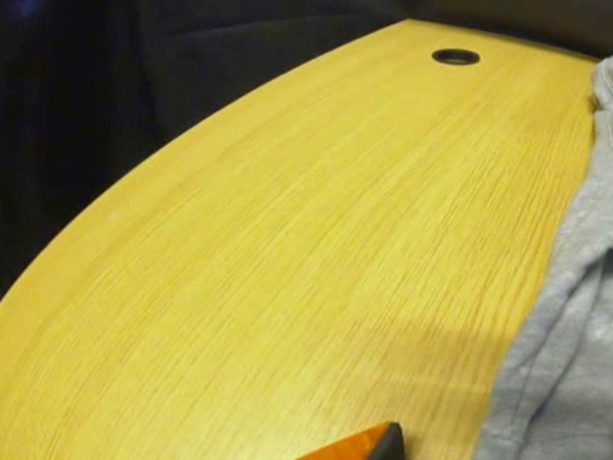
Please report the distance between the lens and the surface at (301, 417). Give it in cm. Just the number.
16.7

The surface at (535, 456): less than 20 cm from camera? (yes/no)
yes

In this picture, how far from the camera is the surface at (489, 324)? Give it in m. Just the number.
0.180

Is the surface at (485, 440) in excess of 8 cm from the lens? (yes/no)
yes

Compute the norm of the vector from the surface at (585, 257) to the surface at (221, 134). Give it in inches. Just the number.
11.8

